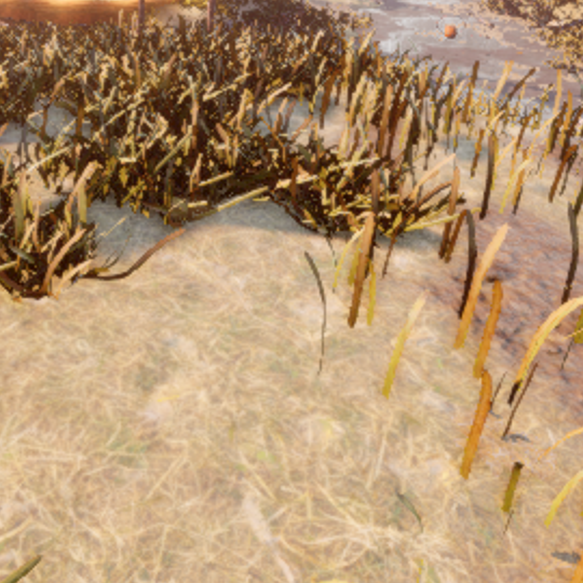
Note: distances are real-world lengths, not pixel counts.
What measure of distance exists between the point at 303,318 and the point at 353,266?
0.84 metres

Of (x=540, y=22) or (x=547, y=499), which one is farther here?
(x=540, y=22)

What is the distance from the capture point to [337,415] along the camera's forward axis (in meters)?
5.82

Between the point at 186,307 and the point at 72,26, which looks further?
the point at 72,26

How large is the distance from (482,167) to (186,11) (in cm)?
1285

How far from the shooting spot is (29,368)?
222 inches

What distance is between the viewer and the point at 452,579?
191 inches

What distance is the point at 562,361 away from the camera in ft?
22.7

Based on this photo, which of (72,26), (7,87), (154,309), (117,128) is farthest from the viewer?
(72,26)

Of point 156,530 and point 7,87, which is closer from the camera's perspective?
point 156,530

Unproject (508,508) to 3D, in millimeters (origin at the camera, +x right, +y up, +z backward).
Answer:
(1356, -1333, -5328)

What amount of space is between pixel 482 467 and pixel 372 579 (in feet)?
4.45

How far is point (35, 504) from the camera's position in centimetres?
465

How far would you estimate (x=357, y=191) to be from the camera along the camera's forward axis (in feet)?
27.1

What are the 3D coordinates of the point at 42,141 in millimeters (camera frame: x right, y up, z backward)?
(-2999, 1785, -7788)

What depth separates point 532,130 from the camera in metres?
11.9

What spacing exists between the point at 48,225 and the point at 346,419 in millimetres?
3418

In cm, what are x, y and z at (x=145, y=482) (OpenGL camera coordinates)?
(-102, -124, -496)

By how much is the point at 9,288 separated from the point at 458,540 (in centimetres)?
413

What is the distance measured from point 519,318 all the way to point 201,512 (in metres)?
3.92

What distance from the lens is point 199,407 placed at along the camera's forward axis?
5.62m

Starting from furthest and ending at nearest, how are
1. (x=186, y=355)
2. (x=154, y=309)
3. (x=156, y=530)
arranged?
(x=154, y=309) → (x=186, y=355) → (x=156, y=530)

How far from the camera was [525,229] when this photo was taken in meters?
8.95
